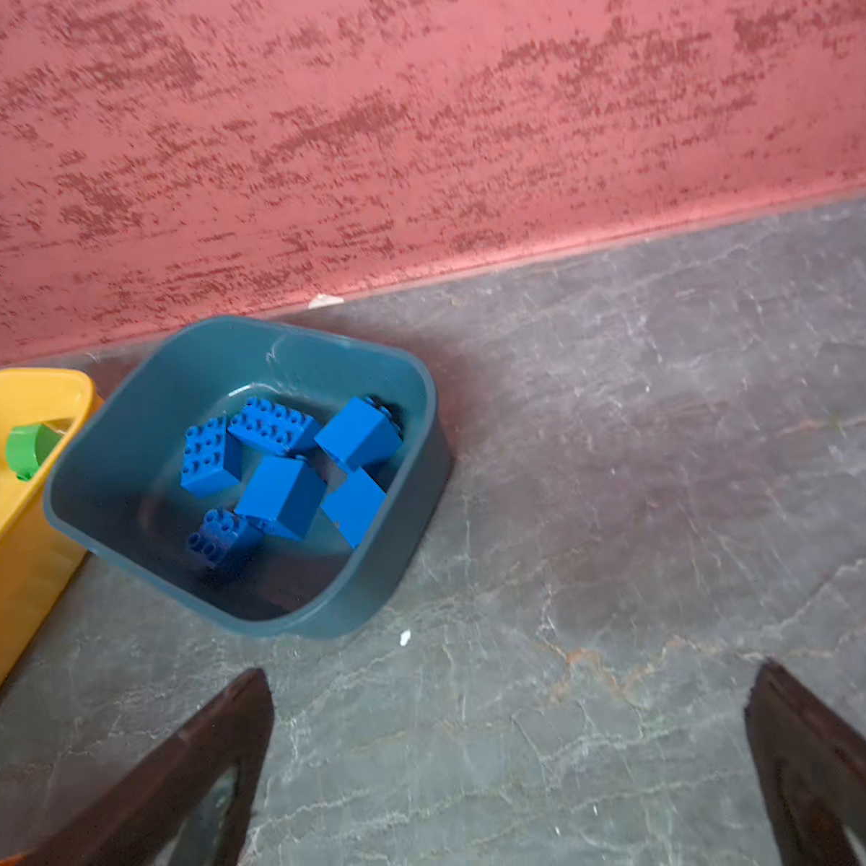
**If I poke the right side of the green lego at x=32, y=440, as seen in the image, does it move closer to the blue lego at x=211, y=470?**
No.

**Looking at this photo directly, which side of the picture is the green lego at x=32, y=440 on, left or right?**
Left.

**With a barrier placed midway between the blue lego at x=211, y=470 and the blue brick at x=360, y=437, which side of it in the image, left or right, would the arm reach to grab the blue lego at x=211, y=470?**
Left.

